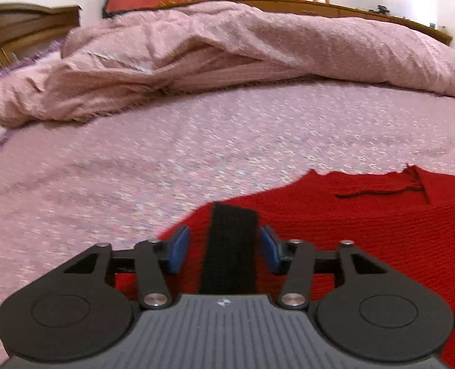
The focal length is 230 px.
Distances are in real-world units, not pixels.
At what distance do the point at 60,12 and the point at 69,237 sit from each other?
73.05 inches

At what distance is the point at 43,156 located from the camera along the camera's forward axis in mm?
329

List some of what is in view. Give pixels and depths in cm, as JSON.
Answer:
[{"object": "bed", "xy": [194, 155], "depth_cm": 29.2}]

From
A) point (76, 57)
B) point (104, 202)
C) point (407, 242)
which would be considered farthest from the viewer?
point (76, 57)

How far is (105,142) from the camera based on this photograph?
337 mm

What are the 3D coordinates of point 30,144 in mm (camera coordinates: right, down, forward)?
(-441, -85, 376)

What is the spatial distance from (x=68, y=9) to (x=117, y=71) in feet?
5.363

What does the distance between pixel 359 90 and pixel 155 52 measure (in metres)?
0.456

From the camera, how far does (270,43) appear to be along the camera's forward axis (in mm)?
423

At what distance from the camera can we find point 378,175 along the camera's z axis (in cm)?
23.1

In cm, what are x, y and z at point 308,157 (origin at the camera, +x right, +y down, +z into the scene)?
(9.9, -3.2, 27.2)

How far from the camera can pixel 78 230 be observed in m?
0.201

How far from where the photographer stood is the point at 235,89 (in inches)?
17.99

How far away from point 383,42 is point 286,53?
0.283 metres

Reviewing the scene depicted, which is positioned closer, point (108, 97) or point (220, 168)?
point (220, 168)

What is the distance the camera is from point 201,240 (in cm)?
16.5

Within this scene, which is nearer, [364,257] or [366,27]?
[364,257]

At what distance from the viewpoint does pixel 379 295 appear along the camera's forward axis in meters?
0.055
